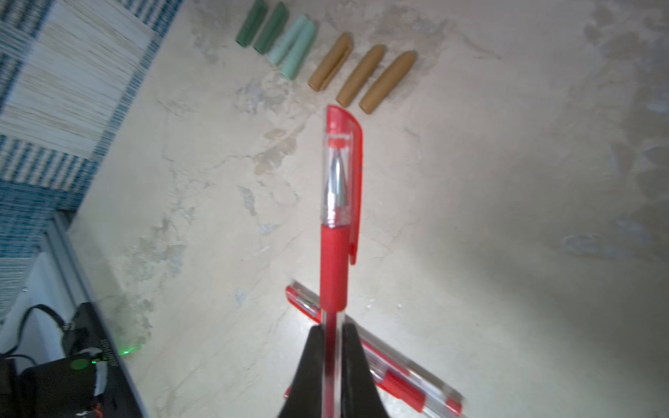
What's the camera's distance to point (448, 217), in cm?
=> Around 18.1 centimetres.
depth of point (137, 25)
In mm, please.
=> Roughly 405 millimetres.
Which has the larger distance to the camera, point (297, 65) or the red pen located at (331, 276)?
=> Point (297, 65) is deeper.
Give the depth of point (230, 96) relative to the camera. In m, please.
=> Its depth is about 0.300 metres.
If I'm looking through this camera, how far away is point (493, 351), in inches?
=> It's roughly 6.3 inches from the lens.
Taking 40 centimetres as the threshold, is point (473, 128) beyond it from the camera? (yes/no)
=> No
